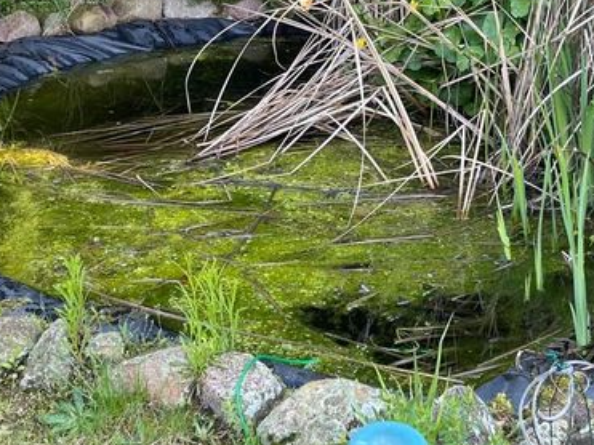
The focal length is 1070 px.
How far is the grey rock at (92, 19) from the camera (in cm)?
445.3
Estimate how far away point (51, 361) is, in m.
2.09
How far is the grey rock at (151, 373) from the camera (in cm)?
200.6
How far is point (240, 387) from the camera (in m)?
1.95
